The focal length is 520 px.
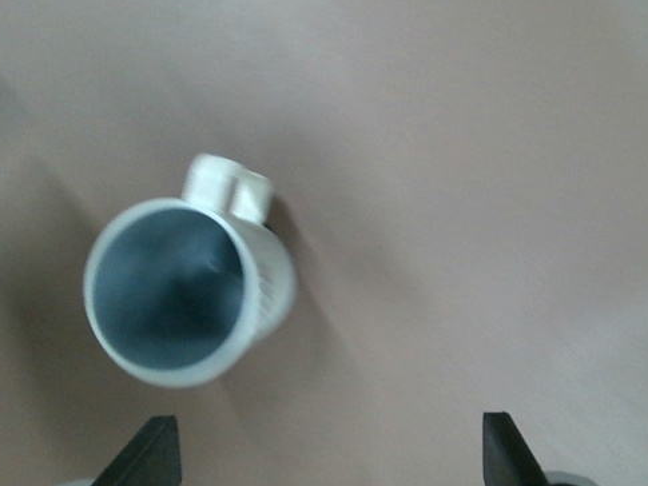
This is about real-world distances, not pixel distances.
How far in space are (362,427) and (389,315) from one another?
7.1 centimetres

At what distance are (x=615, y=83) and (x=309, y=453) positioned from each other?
0.965 feet

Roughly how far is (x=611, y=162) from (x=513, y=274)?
89 millimetres

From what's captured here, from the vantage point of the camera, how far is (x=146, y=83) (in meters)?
0.346

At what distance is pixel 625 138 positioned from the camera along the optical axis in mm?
293

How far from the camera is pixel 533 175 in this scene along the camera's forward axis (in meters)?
0.303

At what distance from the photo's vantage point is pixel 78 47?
35.4 centimetres

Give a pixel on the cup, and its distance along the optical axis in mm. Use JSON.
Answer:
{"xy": [189, 290], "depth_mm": 316}

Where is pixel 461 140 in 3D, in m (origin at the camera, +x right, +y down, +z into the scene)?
(0.085, -0.063, 0.310)

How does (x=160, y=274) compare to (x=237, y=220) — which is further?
(x=160, y=274)

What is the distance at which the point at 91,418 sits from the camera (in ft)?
1.141

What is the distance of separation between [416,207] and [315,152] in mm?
72

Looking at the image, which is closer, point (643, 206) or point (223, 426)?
point (643, 206)

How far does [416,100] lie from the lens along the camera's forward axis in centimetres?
31.6

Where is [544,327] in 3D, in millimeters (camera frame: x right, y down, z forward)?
(133, 51, 302)

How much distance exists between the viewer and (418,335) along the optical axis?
1.033 feet

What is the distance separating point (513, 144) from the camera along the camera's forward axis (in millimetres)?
305
